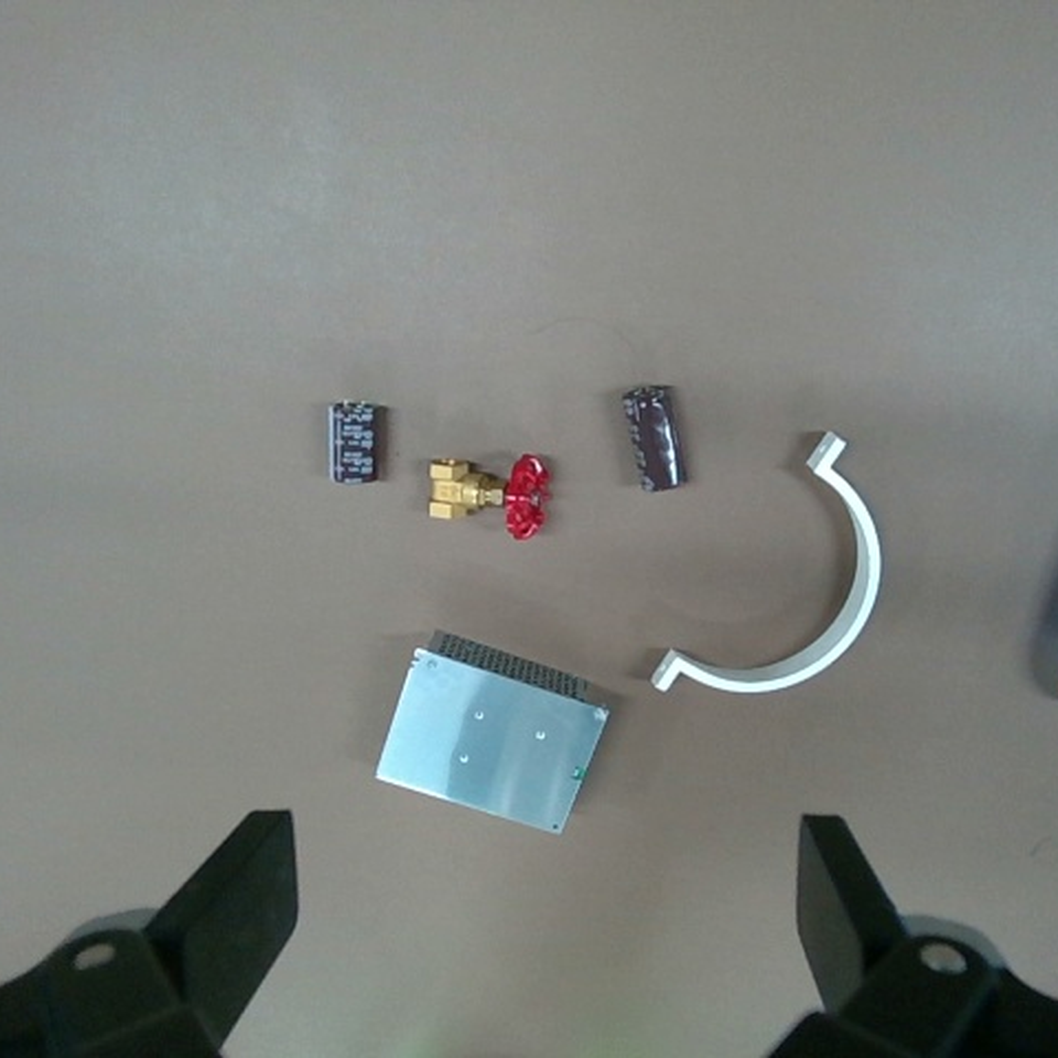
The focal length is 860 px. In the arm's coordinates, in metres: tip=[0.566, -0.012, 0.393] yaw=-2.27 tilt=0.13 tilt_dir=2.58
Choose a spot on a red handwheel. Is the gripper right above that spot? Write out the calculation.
Red handwheel: pixel (527, 494)
Spot straight below the gripper: (571, 499)
Gap right in the picture ≈ -0.025 m
Gap up in the picture ≈ 0.011 m
Picture right, in the arm's axes = (cos(yaw), sin(yaw)) = (cos(-2.27), sin(-2.27)) = (-0.644, -0.765)
Picture up, in the arm's axes = (-sin(yaw), cos(yaw)) = (0.765, -0.644)
Move = gap right × picture right + gap up × picture up = -0.025 × (-0.644, -0.765) + 0.011 × (0.765, -0.644) = (0.025, 0.012) m
New position = tip + move = (0.566, -0.012) + (0.025, 0.012) = (0.591, 0.000) m
Length of the move = √(0.025² + 0.012²) = 0.028 m
Lined up (within 0.02 m)? 0.028 ≥ 0.02, so no
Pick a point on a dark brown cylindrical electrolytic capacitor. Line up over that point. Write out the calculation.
Dark brown cylindrical electrolytic capacitor: pixel (660, 452)
Spot straight below the gripper: (571, 499)
Gap right in the picture ≈ 0.055 m
Gap up in the picture ≈ 0.033 m
Picture right, in the arm's axes = (cos(yaw), sin(yaw)) = (cos(-2.27), sin(-2.27)) = (-0.644, -0.765)
Picture up, in the arm's axes = (-sin(yaw), cos(yaw)) = (0.765, -0.644)
Move = gap right × picture right + gap up × picture up = 0.055 × (-0.644, -0.765) + 0.033 × (0.765, -0.644) = (-0.010, -0.063) m
New position = tip + move = (0.566, -0.012) + (-0.010, -0.063) = (0.556, -0.075) m
Length of the move = √((-0.010)² + (-0.063)²) = 0.064 m
Lined up to begin with (within 0.02 m)? 0.064 ≥ 0.02, so no
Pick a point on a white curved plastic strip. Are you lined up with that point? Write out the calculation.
White curved plastic strip: pixel (772, 677)
Spot straight below the gripper: (571, 499)
Gap right in the picture ≈ 0.130 m
Gap up in the picture ≈ -0.118 m
Picture right, in the arm's axes = (cos(yaw), sin(yaw)) = (cos(-2.27), sin(-2.27)) = (-0.644, -0.765)
Picture up, in the arm's axes = (-sin(yaw), cos(yaw)) = (0.765, -0.644)
Move = gap right × picture right + gap up × picture up = 0.130 × (-0.644, -0.765) + (-0.118) × (0.765, -0.644) = (-0.174, -0.023) m
New position = tip + move = (0.566, -0.012) + (-0.174, -0.023) = (0.392, -0.035) m
Length of the move = √((-0.174)² + (-0.023)²) = 0.176 m
Lined up (within 0.02 m)? 0.176 ≥ 0.02, so no
